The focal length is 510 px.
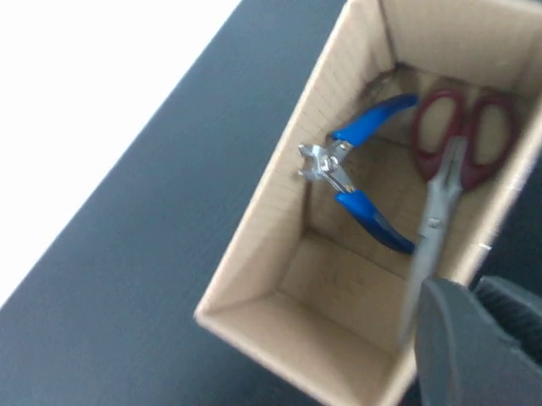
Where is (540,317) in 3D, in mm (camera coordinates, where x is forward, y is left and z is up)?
(90, -47, -18)

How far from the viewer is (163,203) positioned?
1.442 feet

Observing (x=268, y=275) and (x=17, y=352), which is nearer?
(x=268, y=275)

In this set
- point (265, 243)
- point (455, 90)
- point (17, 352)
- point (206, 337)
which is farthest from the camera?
point (17, 352)

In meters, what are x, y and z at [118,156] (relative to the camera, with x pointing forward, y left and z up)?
(0.463, 0.134, 0.053)

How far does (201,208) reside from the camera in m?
0.426

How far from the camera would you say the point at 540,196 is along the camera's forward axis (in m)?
0.341

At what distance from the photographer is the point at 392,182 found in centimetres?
37.5

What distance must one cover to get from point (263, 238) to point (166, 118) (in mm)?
192

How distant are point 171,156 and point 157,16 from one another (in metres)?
0.111

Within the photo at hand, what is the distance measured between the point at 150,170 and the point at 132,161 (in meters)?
0.020

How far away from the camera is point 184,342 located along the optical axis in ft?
1.383

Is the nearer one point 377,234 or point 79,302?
point 377,234

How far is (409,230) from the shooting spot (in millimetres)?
368

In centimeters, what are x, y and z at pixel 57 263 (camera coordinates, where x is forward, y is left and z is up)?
(47.4, 19.3, -4.5)

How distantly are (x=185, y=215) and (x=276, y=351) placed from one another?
197 mm

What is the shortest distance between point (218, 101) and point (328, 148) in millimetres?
152

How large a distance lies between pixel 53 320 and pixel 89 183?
0.423ft

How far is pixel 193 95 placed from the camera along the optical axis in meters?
0.437

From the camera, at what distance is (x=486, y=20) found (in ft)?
0.835

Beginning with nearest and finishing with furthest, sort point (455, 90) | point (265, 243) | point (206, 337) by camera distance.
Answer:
point (265, 243) < point (455, 90) < point (206, 337)

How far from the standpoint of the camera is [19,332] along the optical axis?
1.583 feet

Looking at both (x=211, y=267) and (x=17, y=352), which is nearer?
(x=211, y=267)
